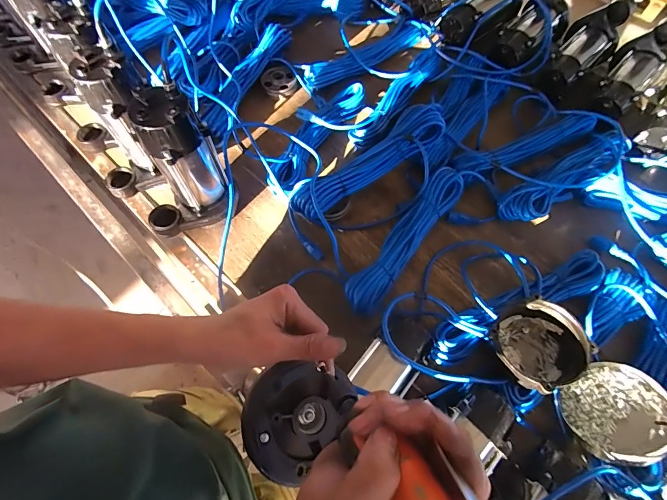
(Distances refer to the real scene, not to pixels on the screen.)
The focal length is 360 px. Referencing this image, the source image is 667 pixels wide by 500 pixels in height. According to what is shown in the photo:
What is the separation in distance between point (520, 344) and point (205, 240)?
1.968 ft

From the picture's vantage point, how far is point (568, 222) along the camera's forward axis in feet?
2.465

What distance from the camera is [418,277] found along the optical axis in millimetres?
687

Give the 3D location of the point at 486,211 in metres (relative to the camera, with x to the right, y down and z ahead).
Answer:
(0.348, -0.087, 0.814)

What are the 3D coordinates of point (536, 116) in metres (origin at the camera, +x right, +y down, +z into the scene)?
(0.487, -0.320, 0.857)

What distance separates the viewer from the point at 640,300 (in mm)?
618

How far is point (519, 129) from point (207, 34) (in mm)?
839

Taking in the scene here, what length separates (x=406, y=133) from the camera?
0.723 meters

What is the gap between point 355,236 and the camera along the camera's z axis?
728 mm

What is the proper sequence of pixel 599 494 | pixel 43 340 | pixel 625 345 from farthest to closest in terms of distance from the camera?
pixel 625 345
pixel 599 494
pixel 43 340

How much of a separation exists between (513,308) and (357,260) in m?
0.283

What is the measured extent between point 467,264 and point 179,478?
0.559 metres

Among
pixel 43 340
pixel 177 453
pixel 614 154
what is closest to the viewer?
pixel 43 340

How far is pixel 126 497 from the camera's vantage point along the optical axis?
0.927 feet

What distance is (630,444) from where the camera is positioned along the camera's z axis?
51.8 centimetres

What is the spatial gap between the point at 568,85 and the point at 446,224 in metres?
0.471

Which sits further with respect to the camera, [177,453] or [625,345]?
[625,345]

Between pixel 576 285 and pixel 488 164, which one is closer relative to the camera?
pixel 576 285

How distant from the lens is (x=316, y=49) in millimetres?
1068

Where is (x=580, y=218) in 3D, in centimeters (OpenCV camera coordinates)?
(52.5, -6.6, 76.1)

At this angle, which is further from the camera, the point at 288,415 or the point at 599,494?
the point at 599,494

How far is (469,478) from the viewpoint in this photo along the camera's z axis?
0.184 meters

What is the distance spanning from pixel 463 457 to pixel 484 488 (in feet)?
0.060
